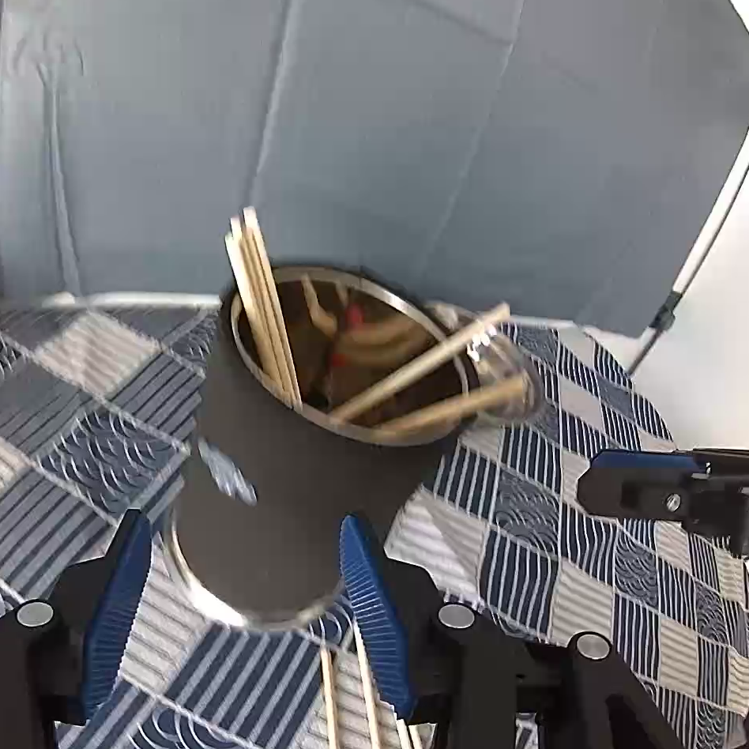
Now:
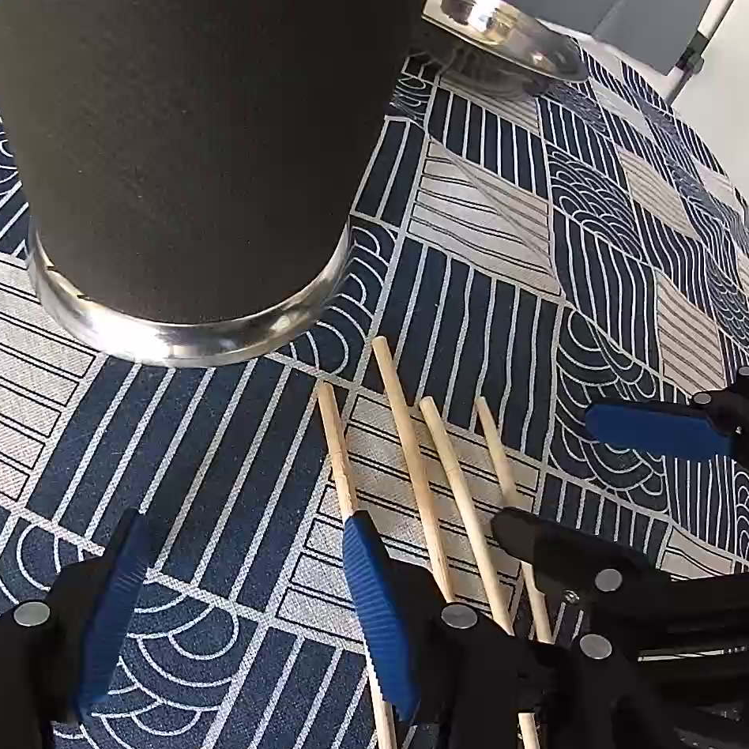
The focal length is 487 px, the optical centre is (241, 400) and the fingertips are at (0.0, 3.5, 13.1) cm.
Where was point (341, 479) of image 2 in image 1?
[330, 701]
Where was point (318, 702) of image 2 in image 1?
out of view
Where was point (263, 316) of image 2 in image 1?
[297, 608]
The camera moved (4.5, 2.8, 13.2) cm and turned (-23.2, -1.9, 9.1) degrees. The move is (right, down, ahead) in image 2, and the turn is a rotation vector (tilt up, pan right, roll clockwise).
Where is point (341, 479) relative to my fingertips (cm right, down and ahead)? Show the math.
Match in image 1: (330, 701)
Lens distortion: too large to triangulate
Depth ≈ 13.5 cm
Right of the camera = (x − centre x) × depth ÷ focal length = (341 − 241) × 13.5 ÷ 487 = 2.8 cm
Down from the camera = (y − centre y) × depth ÷ focal length = (479 − 400) × 13.5 ÷ 487 = 2.2 cm
Offset = (right, down, depth) − fingertips = (2.8, 2.2, 13.5) − (0.0, 3.5, 13.1) = (2.8, -1.3, 0.4) cm
Is that point where the fingertips would close? maybe
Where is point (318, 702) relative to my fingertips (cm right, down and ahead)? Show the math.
Match in image 1: out of view, so can't triangulate
Depth ≈ 11.3 cm
Right of the camera ≈ 2.1 cm
Down from the camera ≈ 8.2 cm
Offset = (right, down, depth) − fingertips = (2.1, 8.2, 11.3) − (0.0, 3.5, 13.1) = (2.1, 4.7, -1.8) cm
Is that point where the fingertips would close? no
